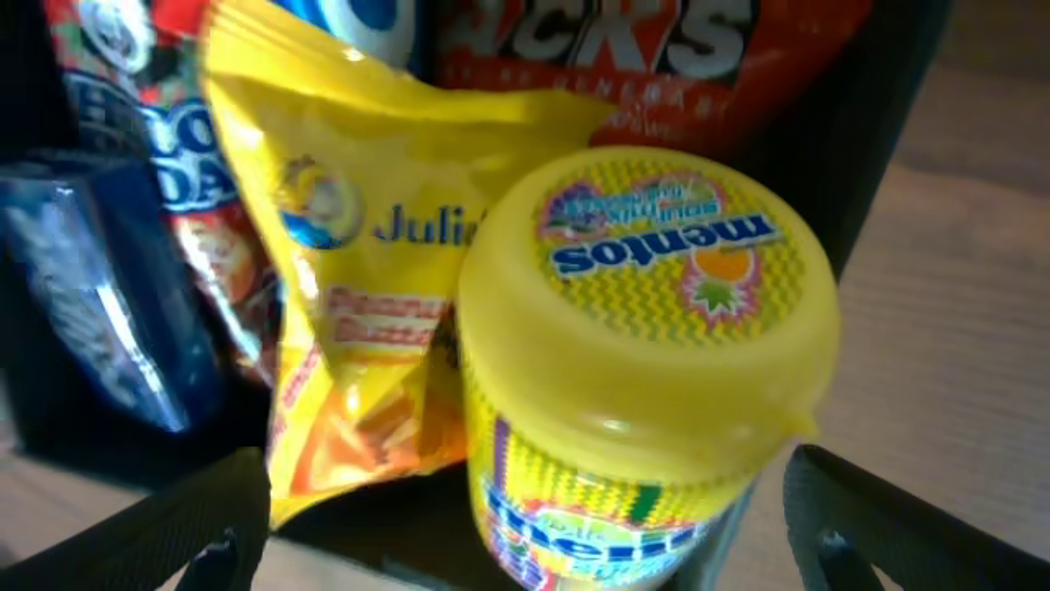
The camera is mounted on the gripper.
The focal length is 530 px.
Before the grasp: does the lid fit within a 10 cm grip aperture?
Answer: Yes
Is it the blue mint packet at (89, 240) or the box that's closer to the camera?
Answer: The blue mint packet
